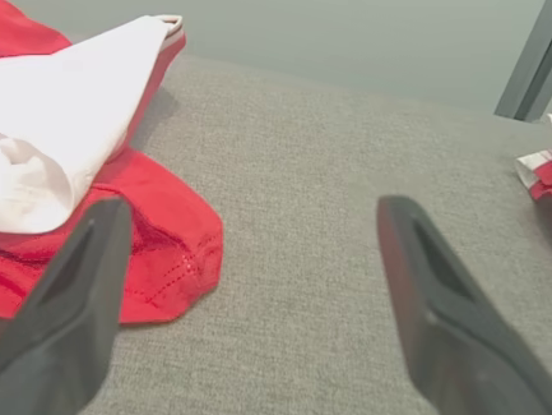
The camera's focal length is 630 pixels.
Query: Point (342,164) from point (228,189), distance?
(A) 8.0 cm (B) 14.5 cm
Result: (A)
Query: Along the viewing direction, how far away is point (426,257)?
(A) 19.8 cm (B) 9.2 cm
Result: (B)
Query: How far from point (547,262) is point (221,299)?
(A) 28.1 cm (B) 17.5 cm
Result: (B)
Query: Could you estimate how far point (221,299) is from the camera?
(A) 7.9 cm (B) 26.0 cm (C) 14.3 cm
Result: (B)
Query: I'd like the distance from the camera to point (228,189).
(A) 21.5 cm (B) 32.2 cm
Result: (B)
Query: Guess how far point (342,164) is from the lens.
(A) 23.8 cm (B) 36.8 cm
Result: (B)
